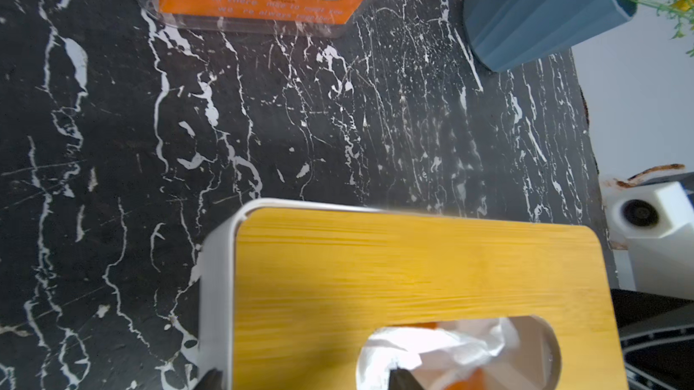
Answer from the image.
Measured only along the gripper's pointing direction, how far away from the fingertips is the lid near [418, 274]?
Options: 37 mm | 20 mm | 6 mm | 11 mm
37 mm
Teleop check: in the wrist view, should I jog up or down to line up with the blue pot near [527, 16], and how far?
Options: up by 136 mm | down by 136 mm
up by 136 mm
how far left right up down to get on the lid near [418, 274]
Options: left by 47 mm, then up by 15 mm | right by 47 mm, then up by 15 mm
right by 47 mm, then up by 15 mm
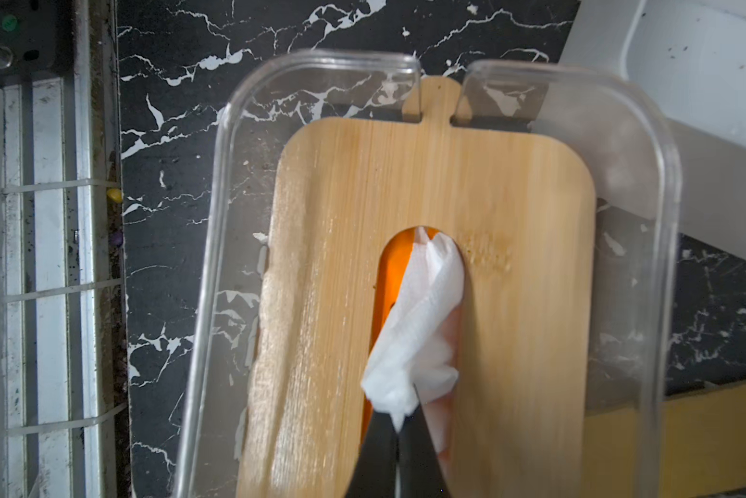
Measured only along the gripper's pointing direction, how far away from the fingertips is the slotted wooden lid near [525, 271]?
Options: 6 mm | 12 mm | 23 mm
23 mm
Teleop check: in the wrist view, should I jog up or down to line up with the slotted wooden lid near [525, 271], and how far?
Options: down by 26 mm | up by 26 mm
up by 26 mm
